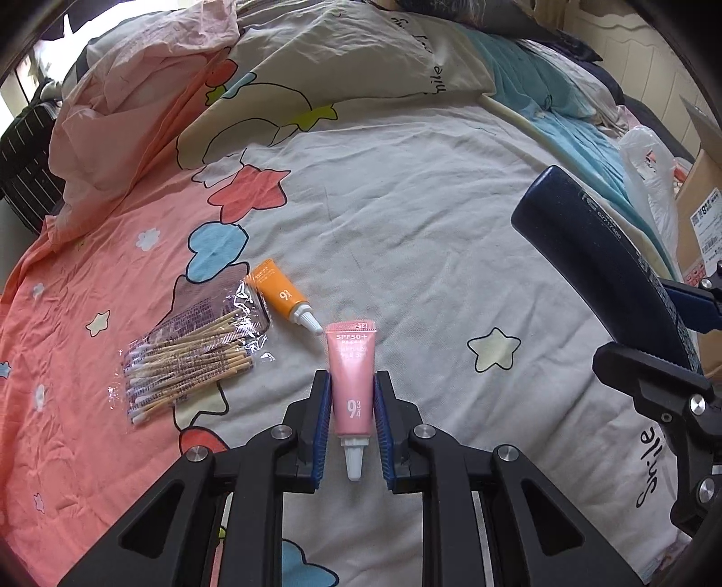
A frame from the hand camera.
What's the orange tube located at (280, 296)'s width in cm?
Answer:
about 1.8 centimeters
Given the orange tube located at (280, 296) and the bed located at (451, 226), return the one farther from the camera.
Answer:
the bed
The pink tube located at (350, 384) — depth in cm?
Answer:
about 11.6 centimeters
